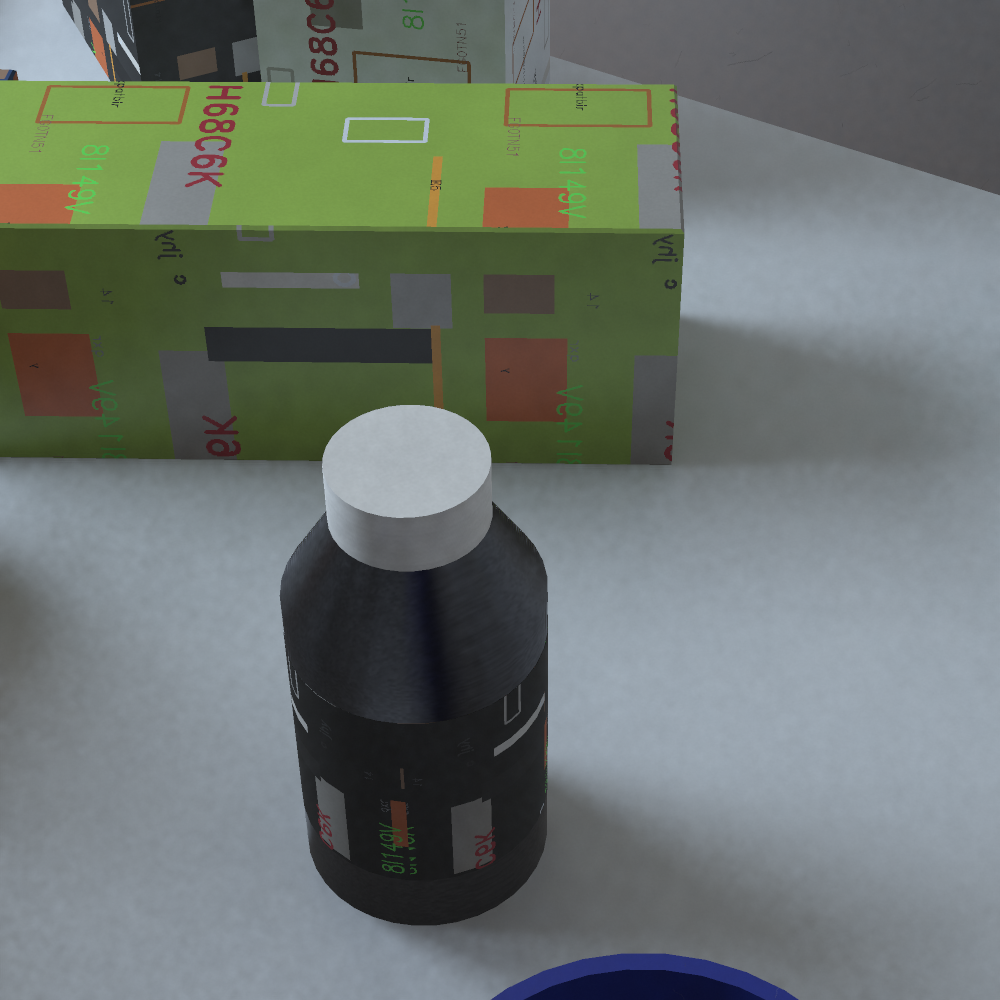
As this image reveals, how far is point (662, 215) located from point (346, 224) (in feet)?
0.235

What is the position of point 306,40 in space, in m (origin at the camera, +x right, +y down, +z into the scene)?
(-0.053, -0.125, 0.585)

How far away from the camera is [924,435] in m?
0.541

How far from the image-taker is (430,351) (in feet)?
1.675

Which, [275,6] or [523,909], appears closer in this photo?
[523,909]

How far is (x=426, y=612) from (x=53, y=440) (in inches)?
7.24

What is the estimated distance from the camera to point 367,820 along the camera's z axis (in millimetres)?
414

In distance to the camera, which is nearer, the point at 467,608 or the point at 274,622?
the point at 467,608

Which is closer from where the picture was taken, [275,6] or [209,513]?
[209,513]

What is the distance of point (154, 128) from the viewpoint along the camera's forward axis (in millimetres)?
518

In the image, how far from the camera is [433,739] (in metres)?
0.395

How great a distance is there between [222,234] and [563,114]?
0.296 ft

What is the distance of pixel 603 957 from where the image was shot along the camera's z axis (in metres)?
0.330

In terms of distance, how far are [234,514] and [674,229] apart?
12.8 centimetres

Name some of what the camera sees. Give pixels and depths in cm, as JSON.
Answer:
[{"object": "bottle", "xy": [418, 674], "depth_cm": 38.4}]

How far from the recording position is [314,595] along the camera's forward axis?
390 mm

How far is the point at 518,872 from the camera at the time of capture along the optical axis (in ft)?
1.431

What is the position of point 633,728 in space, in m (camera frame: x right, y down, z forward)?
(0.029, 0.050, 0.471)
